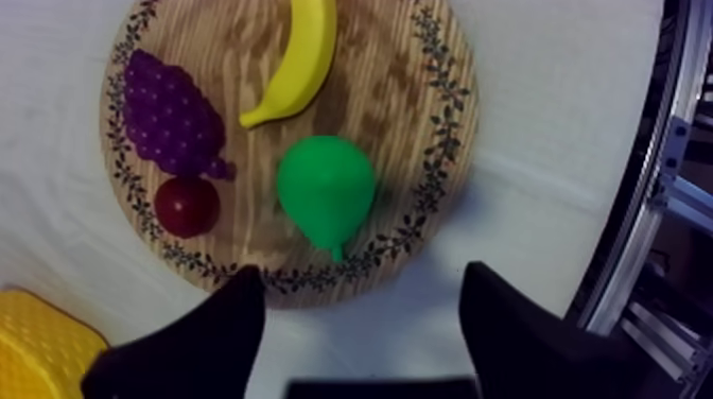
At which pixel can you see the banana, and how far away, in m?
[291, 65], 0.287 m

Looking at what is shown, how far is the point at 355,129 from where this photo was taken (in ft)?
1.042

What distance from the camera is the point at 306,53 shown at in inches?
11.11

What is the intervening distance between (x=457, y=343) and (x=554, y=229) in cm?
13.0

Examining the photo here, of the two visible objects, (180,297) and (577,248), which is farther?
(180,297)

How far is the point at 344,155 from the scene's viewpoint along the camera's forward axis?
272 millimetres

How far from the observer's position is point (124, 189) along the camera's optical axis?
1.098ft

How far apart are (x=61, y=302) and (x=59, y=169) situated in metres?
0.163

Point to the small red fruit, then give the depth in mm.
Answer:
(188, 205), 298 mm

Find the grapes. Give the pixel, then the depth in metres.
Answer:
[170,110], 0.275 metres

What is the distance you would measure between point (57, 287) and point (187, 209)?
0.253 meters

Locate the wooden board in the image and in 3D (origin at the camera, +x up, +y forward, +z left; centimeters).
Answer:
(430, 127), at (5.7, 30.6, -5.7)

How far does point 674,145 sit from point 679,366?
0.195 meters

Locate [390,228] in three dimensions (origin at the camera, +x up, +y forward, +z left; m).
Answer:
(-0.020, 0.322, -0.028)

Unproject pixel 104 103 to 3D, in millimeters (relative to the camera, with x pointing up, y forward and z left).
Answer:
(92, 320, 233)

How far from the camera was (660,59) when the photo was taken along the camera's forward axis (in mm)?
280

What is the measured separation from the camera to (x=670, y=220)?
0.983 ft

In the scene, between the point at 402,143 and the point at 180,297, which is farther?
the point at 180,297

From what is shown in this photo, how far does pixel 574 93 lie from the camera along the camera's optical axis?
29.2cm

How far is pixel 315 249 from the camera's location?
1.097ft
